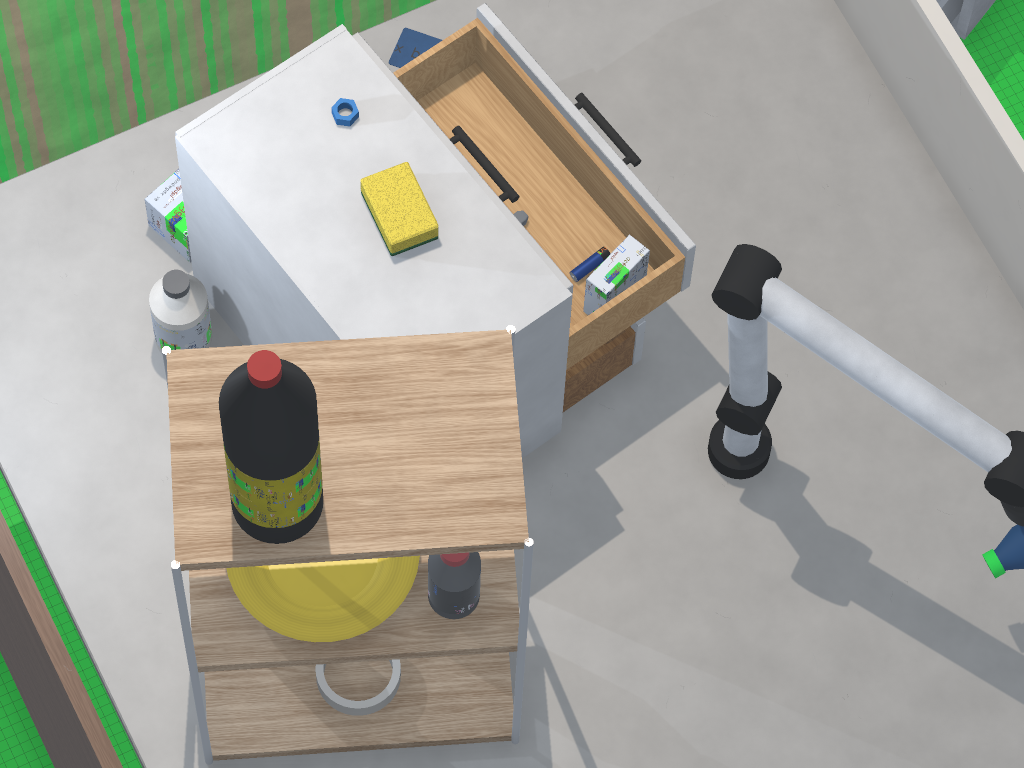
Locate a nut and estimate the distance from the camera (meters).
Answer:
(345, 105), 3.902 meters

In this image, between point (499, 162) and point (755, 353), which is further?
point (499, 162)

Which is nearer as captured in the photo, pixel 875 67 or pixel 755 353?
pixel 755 353

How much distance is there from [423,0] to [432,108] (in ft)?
2.657

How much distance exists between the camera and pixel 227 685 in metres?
3.997

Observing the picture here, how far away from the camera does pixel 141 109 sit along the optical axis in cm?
484.8

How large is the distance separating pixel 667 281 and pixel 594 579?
1.131 feet

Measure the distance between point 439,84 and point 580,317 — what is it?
13.14 inches

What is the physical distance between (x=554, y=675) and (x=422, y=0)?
126.5 centimetres

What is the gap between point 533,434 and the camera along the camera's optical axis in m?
4.095

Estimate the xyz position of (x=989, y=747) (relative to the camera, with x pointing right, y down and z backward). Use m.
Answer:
(0.525, 0.400, -4.005)

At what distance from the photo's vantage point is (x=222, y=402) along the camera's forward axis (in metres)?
3.254

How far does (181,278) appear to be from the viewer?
13.313 ft

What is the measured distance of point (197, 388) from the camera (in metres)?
3.521

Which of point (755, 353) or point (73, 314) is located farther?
point (73, 314)

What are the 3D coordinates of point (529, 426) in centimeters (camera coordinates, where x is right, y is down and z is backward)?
(2.0, 4.7, -406.4)

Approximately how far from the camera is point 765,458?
13.474ft

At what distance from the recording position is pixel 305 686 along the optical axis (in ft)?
13.119
